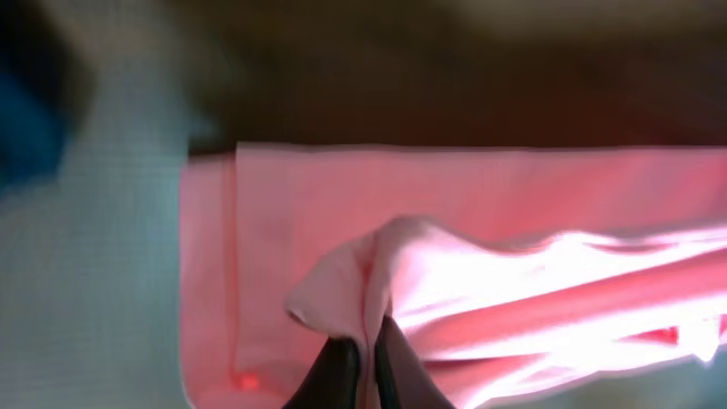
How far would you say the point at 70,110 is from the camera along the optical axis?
0.129 m

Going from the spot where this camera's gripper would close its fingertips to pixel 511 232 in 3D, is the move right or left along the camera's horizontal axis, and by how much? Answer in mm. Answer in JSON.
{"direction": "right", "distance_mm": 76}

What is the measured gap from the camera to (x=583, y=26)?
0.173 meters

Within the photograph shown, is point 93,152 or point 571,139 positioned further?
point 571,139

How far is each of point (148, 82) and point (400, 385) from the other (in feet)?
0.437

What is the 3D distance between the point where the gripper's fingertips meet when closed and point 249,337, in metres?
0.096

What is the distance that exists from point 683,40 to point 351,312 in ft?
0.750

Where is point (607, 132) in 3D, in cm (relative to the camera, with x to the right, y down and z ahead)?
(13.4, -4.1, 20.4)

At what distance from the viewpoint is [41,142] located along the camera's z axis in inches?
4.96

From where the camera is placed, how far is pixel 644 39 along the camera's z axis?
0.612ft

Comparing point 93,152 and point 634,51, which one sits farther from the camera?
point 634,51

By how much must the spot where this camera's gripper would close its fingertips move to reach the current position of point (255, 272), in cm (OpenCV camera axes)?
(-4.8, -0.4, 6.6)

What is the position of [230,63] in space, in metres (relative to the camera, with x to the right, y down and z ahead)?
(-0.051, -0.053, 0.137)

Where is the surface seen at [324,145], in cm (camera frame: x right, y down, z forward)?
(-1.9, -2.6, 16.1)

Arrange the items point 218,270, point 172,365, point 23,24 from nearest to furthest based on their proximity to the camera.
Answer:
1. point 23,24
2. point 218,270
3. point 172,365

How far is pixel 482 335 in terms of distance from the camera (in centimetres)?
20.5

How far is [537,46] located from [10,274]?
0.802 ft

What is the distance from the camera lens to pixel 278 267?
0.163m

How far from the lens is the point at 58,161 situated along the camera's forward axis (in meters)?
0.133

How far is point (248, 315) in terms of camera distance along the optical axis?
0.167m

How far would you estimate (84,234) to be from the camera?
14.7 centimetres

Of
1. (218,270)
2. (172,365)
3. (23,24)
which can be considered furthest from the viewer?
(172,365)

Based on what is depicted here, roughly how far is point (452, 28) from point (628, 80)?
109 millimetres

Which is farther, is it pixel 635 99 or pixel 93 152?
pixel 635 99

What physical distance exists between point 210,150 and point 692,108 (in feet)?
0.873

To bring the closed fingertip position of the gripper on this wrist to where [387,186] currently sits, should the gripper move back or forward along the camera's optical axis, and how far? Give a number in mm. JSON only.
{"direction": "forward", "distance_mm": 72}

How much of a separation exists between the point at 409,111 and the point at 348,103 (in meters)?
0.029
